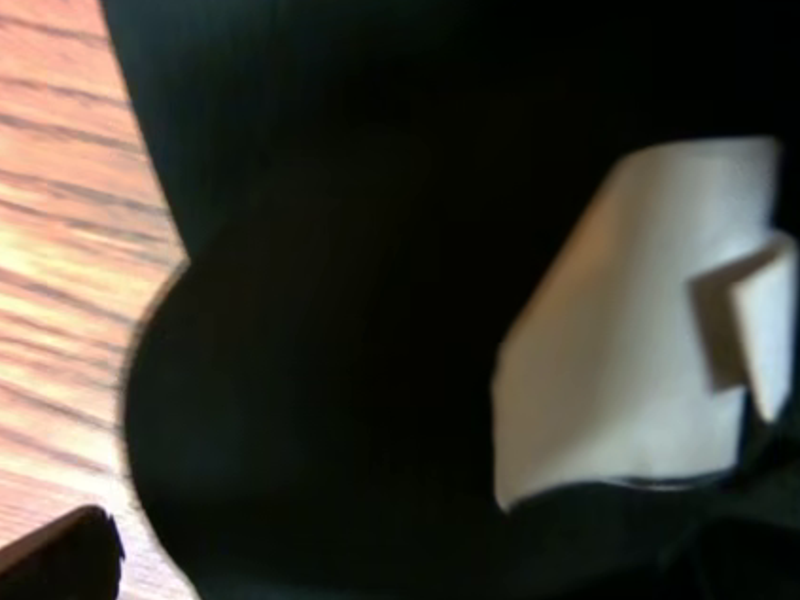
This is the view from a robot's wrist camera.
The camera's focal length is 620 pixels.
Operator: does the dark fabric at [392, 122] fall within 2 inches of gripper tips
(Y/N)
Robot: N
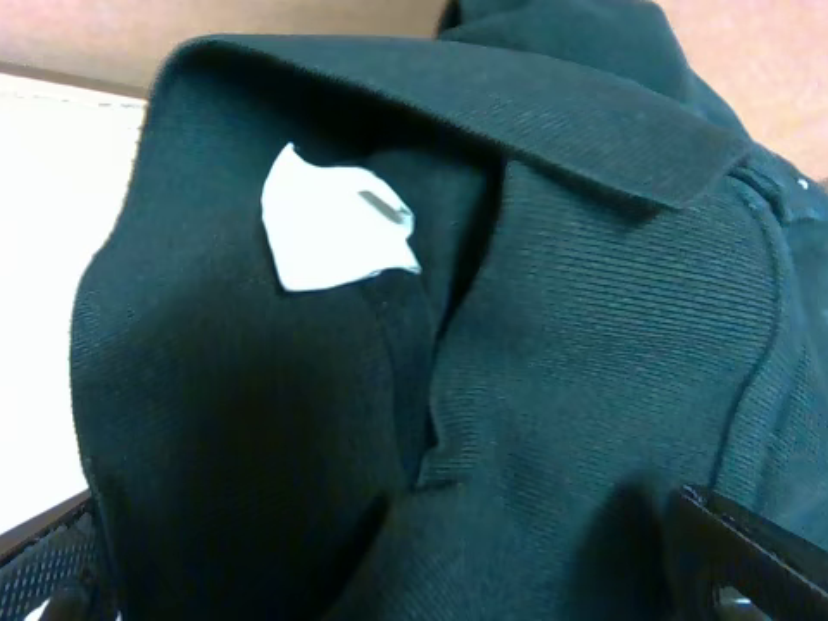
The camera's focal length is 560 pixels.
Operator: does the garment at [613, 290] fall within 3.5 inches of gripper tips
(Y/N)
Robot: Y
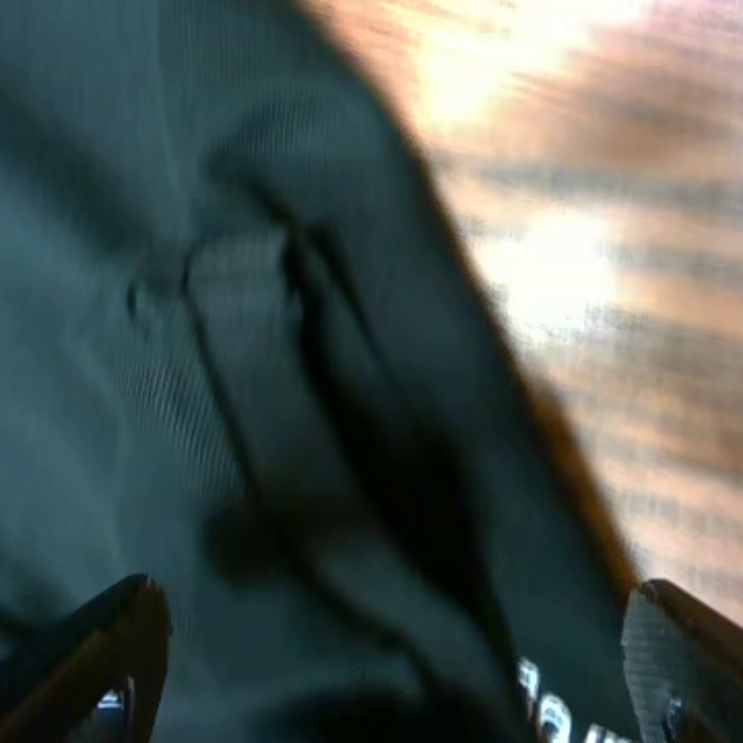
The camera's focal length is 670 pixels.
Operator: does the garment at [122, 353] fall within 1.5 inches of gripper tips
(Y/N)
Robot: N
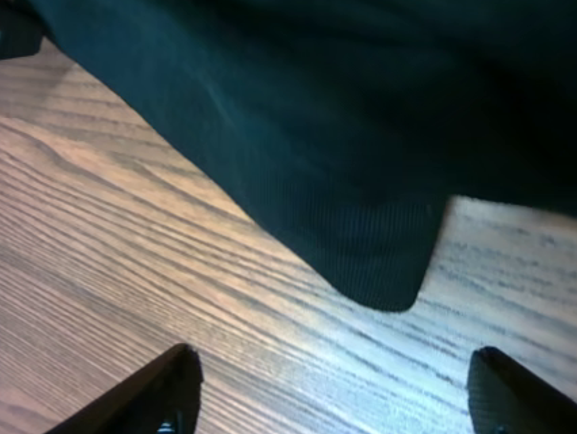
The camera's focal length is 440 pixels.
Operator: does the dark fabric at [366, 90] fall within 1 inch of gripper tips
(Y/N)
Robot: N
